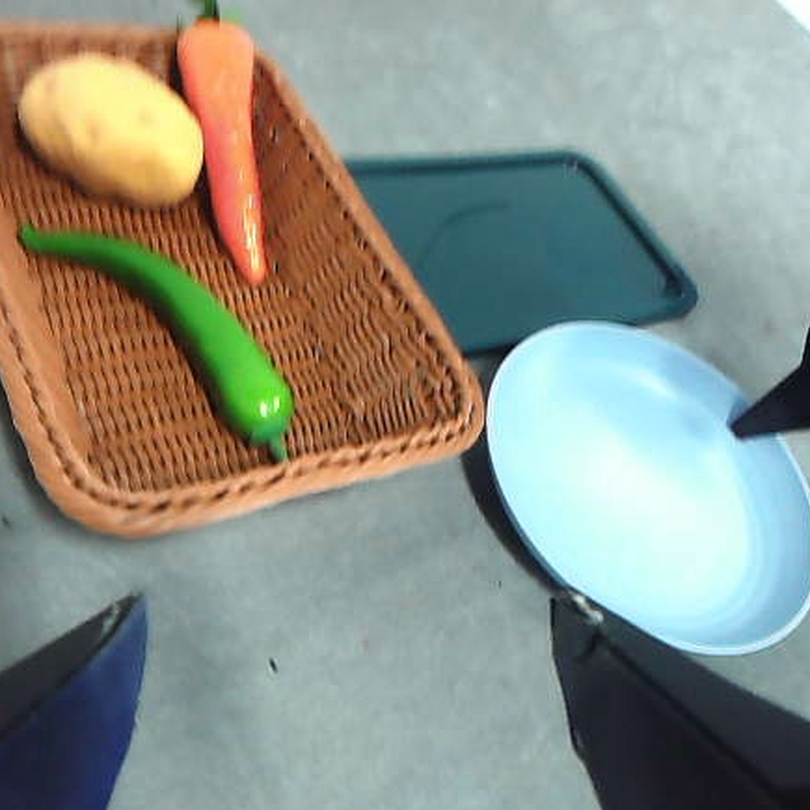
Operator: If I flick the carrot sideways toward whichever left-or-right border of the image is closest, does it go left or right?
a: right
b: left
Robot: b
Operator: Relative to the carrot, does the gripper go away from or toward it when sliding slightly right in the camera's view?
a: away from
b: toward
Robot: a
Operator: If the arm reached for the image centre instead of the potato, which way would it be off from the potato, right or left?
a: left
b: right
Robot: b
Operator: If the photo were flipped upside down, which of the pepper at (213,341) or the carrot would end up nearer the top edge?
a: the carrot
b: the pepper
Robot: b
Operator: Which direction in the camera image, left or right, would you advise sending the gripper so it ends up nearer the potato?
a: left
b: right
Robot: a
